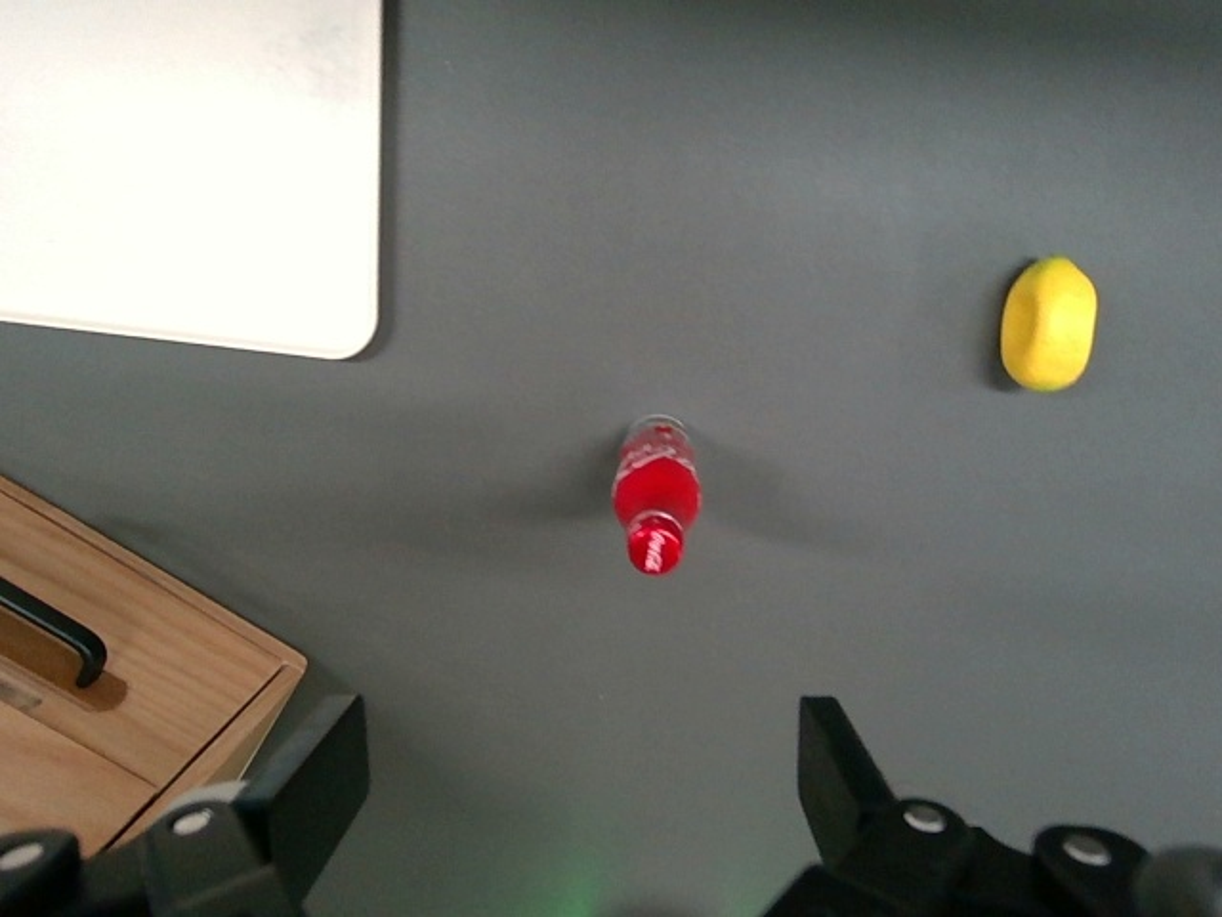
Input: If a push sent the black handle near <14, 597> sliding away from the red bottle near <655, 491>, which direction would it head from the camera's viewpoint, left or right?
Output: left
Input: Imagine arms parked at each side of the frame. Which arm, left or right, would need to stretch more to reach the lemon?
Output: left
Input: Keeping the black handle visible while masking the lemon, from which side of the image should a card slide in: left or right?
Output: right
